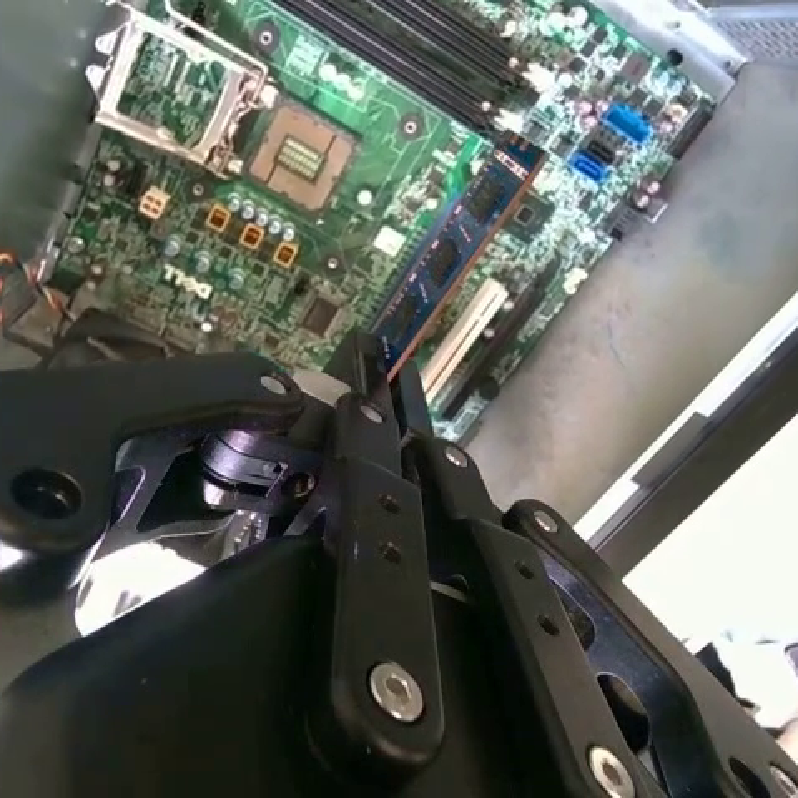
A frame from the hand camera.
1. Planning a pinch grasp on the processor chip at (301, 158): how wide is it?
4.0cm.
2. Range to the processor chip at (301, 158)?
31.3cm.
